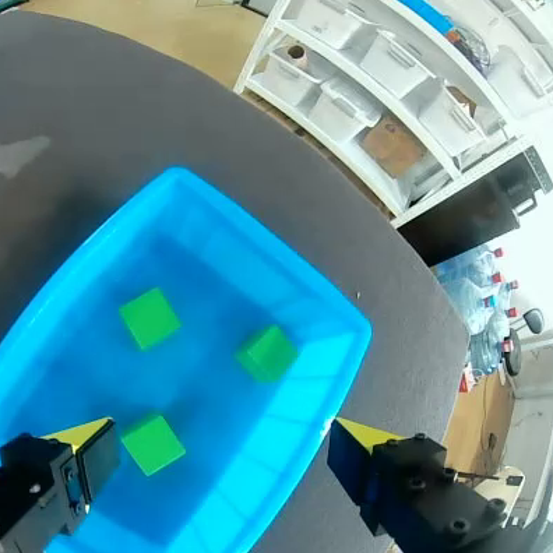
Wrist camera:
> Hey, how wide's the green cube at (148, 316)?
3 centimetres
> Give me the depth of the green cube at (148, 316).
17 centimetres
